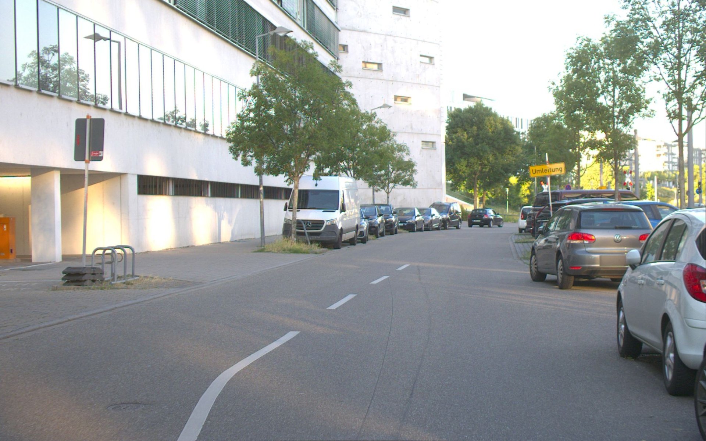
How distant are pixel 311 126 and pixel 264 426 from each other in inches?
1204

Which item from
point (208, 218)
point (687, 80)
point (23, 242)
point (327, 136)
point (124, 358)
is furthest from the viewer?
point (208, 218)

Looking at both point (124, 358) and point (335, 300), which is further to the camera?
point (335, 300)

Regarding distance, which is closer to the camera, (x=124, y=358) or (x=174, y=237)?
(x=124, y=358)

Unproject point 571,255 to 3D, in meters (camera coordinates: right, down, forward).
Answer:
(3.82, 0.68, 21.82)

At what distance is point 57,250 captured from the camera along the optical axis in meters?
31.1

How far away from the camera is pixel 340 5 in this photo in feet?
259

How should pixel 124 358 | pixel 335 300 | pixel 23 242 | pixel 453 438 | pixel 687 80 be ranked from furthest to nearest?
pixel 23 242 → pixel 687 80 → pixel 335 300 → pixel 124 358 → pixel 453 438

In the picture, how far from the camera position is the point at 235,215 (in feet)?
160

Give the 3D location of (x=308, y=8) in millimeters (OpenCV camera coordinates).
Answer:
(-2186, -10689, 65257)

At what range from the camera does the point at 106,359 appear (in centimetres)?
1255

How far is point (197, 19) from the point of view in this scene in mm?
42873

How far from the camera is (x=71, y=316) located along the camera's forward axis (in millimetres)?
16919

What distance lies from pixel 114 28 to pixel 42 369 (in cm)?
2324

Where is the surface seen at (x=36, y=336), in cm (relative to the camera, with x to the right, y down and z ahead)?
(-361, 137, 1445)

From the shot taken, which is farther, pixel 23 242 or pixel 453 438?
pixel 23 242

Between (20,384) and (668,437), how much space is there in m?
5.52

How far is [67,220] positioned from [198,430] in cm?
2333

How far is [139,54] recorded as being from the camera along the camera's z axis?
36.3 metres

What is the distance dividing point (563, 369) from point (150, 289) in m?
11.8

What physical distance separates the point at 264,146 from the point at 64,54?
10.7 metres

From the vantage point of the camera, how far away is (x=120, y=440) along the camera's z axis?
8197 mm

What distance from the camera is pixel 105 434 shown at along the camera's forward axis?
8487 millimetres
